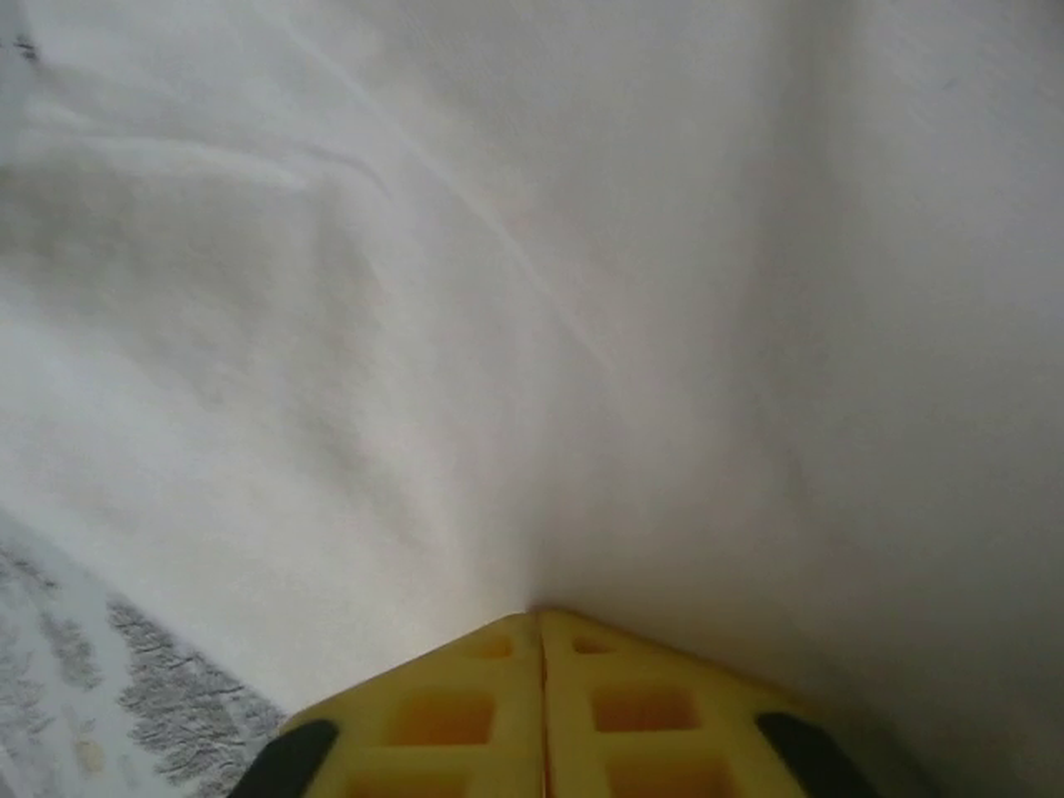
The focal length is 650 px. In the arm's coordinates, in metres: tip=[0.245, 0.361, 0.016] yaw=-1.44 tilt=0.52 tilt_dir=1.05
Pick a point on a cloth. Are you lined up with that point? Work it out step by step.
Cloth: pixel (426, 320)
Where the gripper would land: (546, 644)
Error right in the picture ≈ -0.018 m
Error up in the picture ≈ 0.047 m
Picture right, in the arm's axes = (cos(yaw), sin(yaw)) = (cos(-1.44), sin(-1.44)) = (0.130, -0.991)
Picture up, in the arm's axes = (-sin(yaw), cos(yaw)) = (0.991, 0.130)
Move = error right × picture right + error up × picture up = -0.018 × (0.130, -0.991) + 0.047 × (0.991, 0.130) = (0.044, 0.024) m
New position = tip + move = (0.245, 0.361) + (0.044, 0.024) = (0.289, 0.385) m
Distance to move = √(0.044² + 0.024²) = 0.050 m
Lined up (within 0.02 m)? 0.050 ≥ 0.02, so no
